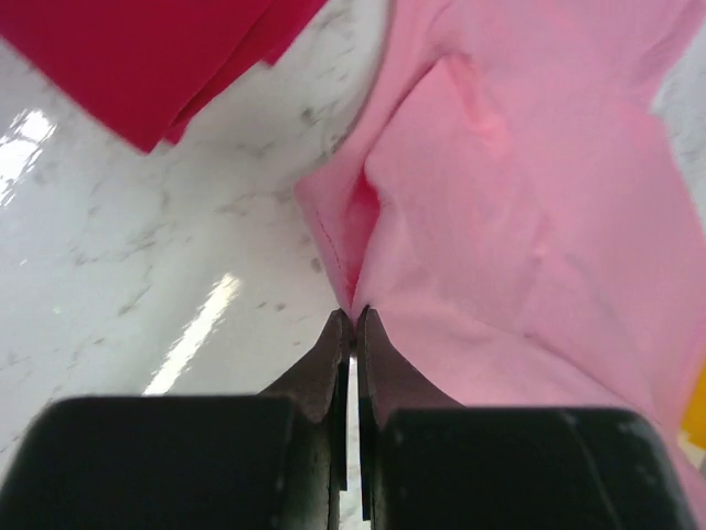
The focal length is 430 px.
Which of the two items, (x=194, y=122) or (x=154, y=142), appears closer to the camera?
(x=154, y=142)

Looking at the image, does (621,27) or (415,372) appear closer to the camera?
(415,372)

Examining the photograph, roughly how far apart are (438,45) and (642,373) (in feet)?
1.434

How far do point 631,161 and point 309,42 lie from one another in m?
0.329

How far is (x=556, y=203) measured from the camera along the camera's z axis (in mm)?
362

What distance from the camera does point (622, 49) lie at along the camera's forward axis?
0.362 metres

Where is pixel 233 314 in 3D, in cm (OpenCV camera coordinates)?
(-7.2, 2.7, 24.6)

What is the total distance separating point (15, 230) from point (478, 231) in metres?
0.271

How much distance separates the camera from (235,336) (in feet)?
0.818

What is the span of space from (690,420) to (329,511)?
68.7 cm

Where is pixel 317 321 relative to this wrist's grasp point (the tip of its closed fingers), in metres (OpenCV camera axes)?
(-0.025, 0.016, 0.125)

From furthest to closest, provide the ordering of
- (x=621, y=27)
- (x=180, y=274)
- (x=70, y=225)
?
(x=621, y=27) → (x=180, y=274) → (x=70, y=225)

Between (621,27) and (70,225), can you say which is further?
(621,27)

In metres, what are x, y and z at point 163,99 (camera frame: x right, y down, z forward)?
(-0.074, -0.063, 0.163)

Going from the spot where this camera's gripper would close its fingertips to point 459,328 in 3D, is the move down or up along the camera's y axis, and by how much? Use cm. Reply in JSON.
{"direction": "down", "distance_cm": 2.8}

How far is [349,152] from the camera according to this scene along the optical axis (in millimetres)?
259

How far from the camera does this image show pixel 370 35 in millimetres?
252

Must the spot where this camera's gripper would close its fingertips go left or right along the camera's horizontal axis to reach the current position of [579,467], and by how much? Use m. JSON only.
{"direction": "right", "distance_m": 0.018}

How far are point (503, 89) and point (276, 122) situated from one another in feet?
0.556

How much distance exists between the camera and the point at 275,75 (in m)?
0.230

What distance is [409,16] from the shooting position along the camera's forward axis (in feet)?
0.850

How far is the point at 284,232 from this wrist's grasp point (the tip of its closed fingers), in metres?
0.117

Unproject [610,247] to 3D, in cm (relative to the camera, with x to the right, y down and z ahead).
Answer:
(24.3, -1.8, 41.4)

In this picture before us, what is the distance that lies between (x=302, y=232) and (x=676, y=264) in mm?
452

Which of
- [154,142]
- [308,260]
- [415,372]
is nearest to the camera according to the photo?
[415,372]

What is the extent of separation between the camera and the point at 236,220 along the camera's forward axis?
0.236 metres

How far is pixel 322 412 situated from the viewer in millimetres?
68
